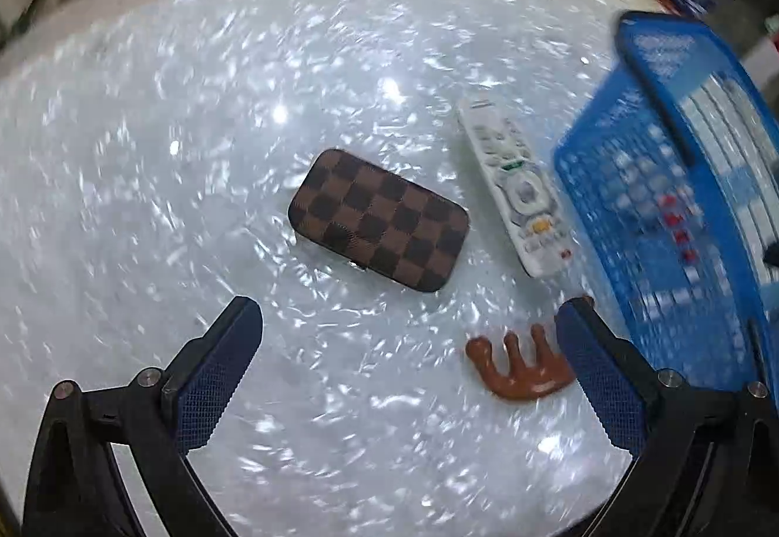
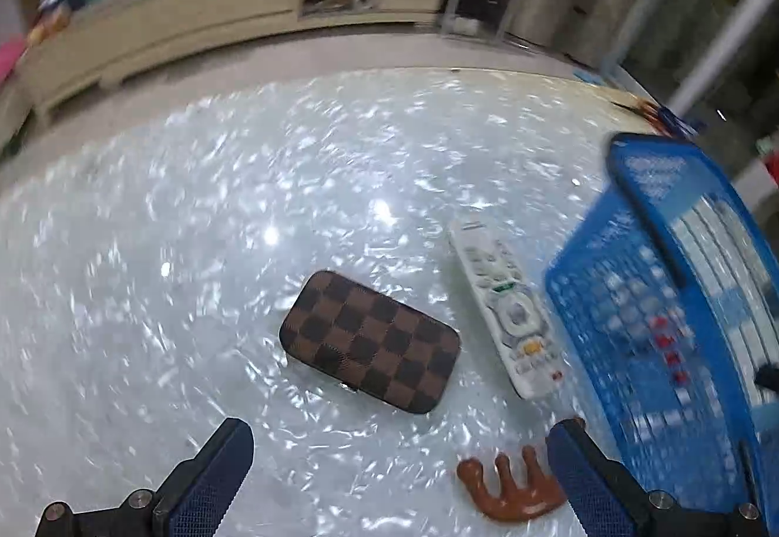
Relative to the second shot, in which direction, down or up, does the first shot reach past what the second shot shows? down
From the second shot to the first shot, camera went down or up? down
